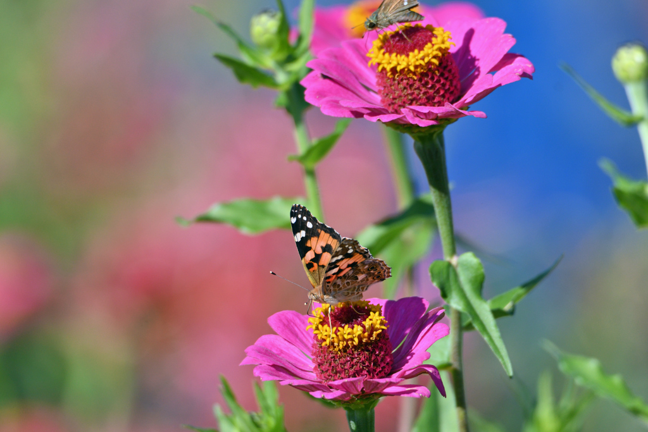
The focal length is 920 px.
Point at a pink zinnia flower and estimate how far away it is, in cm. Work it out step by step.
Position in the image: (352, 350)
Edges: (241, 363), (447, 332)
Size in pixels = √((447 − 241)² + (363 − 332)²) = 208 px
Real size ≈ 6.1 cm
Depth = focal length × real size ÷ size in pixels = 920 × 6.1 ÷ 208 = 27.0 cm
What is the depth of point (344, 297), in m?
0.280
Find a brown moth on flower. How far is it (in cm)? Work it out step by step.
Position in the image: (333, 261)
Edges: (290, 217), (364, 291)
Size in pixels = √((364 − 290)² + (291 − 217)²) = 105 px
Real size ≈ 3.2 cm
Depth = focal length × real size ÷ size in pixels = 920 × 3.2 ÷ 105 = 28.0 cm
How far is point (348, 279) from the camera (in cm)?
28.1
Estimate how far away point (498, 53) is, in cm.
28.0
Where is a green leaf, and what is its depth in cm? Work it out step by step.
Position in the image: (469, 300)
Edges: (447, 261), (512, 374)
Size in pixels = √((512 − 447)² + (374 − 261)²) = 130 px
Real size ≈ 3.8 cm
Depth = focal length × real size ÷ size in pixels = 920 × 3.8 ÷ 130 = 26.9 cm
